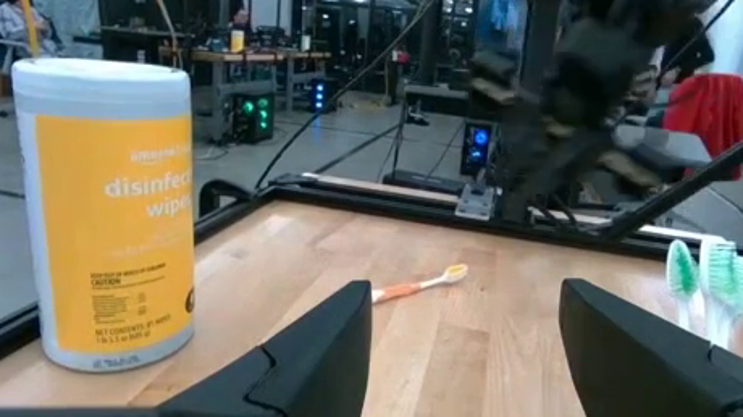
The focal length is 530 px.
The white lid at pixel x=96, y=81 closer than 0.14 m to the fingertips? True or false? false
